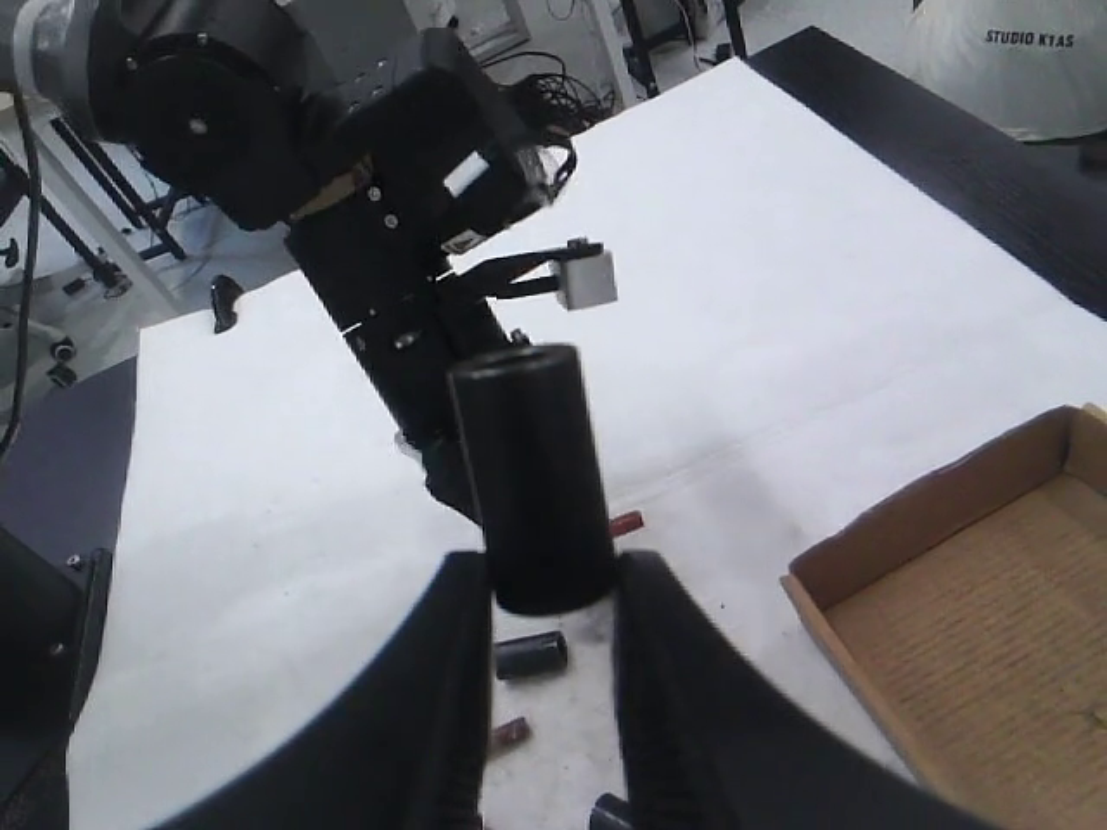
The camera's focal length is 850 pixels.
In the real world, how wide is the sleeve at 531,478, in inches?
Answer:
0.7 in
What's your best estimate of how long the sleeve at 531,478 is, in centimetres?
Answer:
3.6 cm
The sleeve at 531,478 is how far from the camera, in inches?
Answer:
4.3 in
